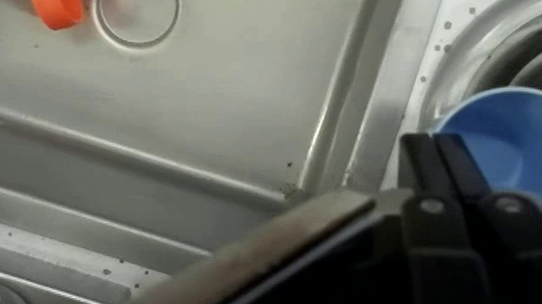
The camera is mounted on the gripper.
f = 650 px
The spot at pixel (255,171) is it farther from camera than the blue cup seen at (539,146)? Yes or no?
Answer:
yes
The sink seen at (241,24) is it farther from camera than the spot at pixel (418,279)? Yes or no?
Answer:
yes
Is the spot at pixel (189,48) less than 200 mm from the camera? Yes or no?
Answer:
no
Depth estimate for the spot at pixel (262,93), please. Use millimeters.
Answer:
324 mm
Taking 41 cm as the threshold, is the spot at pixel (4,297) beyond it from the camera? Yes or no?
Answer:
no
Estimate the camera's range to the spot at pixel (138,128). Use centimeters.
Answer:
33.4 cm
